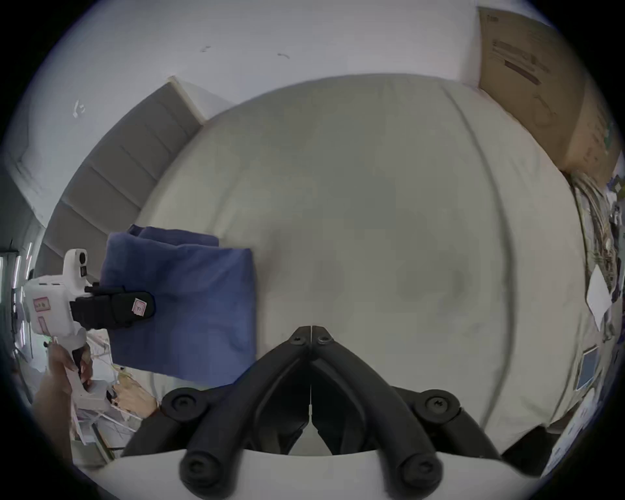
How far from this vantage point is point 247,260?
0.246m

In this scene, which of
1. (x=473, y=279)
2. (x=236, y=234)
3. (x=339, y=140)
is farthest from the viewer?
(x=339, y=140)

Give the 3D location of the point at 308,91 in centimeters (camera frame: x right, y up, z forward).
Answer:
(-1.4, 59.1, 52.2)

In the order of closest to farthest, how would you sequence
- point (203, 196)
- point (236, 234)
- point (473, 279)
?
point (473, 279), point (236, 234), point (203, 196)

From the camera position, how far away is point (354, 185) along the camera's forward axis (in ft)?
0.869

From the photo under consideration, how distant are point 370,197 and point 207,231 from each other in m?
0.288

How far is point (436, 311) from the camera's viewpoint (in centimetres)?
16.7

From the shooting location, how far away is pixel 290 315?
0.677 ft

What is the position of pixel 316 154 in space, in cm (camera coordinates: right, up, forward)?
(0.7, 18.2, 32.0)

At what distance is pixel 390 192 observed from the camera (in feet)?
0.801

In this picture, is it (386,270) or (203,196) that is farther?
(203,196)

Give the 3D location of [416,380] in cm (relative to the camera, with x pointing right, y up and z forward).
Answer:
(10.8, -13.6, 14.2)

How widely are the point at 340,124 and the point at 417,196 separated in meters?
0.258

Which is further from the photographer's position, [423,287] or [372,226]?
[372,226]

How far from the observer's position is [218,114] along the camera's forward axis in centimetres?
75.8

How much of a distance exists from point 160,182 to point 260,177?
1.976ft

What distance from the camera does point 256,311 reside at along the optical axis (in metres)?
0.220

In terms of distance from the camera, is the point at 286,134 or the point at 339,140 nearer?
the point at 339,140

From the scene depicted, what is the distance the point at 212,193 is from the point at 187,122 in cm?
76.9

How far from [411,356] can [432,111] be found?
53.0cm

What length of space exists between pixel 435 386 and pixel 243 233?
1.084 ft

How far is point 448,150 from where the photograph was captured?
25.1 cm

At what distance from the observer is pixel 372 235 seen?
22.4 cm
